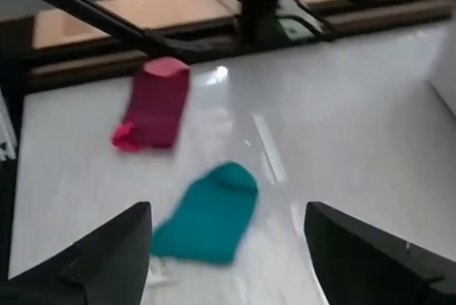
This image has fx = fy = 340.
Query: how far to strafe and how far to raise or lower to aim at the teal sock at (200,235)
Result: Left by 0.008 m; down by 0.141 m
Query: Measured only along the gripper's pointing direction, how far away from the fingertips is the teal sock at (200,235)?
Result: 0.211 m
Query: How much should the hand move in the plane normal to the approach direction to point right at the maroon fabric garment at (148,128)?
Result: Left by 0.073 m; down by 0.051 m
